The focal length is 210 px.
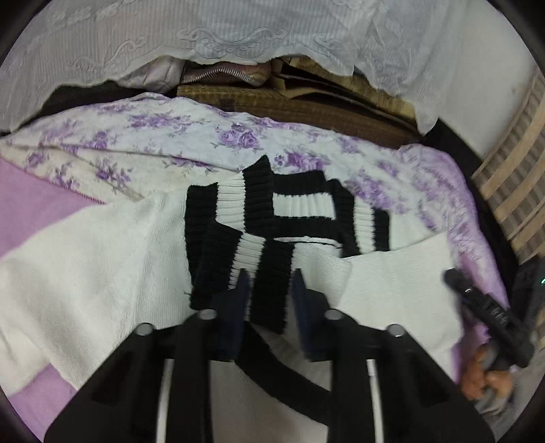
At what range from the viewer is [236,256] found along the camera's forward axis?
0.135 meters

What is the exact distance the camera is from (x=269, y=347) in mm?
115

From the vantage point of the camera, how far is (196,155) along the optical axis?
17.6 cm

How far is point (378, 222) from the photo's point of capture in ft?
0.668

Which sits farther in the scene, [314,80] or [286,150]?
[314,80]

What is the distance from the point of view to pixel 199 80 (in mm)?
293

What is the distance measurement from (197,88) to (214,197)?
0.264 metres

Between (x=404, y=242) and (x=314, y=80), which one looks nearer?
(x=404, y=242)

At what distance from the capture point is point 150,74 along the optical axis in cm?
24.1

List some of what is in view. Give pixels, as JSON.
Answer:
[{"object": "striped cloth", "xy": [518, 177]}, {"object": "plain lilac sheet", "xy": [31, 211]}, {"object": "small white knit sweater", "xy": [85, 273]}, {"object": "white lace cloth", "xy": [204, 34]}]

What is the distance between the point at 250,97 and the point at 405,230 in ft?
1.059

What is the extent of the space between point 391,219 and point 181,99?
1.057 feet

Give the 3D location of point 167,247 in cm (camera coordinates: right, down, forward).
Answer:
(-7.2, 1.6, 13.4)

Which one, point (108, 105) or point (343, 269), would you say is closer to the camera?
point (343, 269)

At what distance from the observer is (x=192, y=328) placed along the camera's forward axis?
0.229ft

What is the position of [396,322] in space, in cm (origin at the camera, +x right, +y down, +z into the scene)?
(11.3, 8.8, 14.7)

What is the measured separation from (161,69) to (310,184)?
31.8 cm

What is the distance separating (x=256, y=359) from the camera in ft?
0.337
